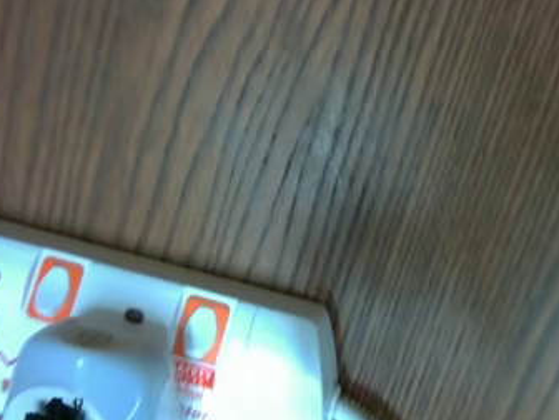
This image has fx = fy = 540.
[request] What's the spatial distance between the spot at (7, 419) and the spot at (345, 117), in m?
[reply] 0.137
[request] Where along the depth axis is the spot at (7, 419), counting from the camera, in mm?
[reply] 166
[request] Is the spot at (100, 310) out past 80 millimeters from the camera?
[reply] yes
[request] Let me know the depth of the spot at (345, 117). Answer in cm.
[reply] 18.6
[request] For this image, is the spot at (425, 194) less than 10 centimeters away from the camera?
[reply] no
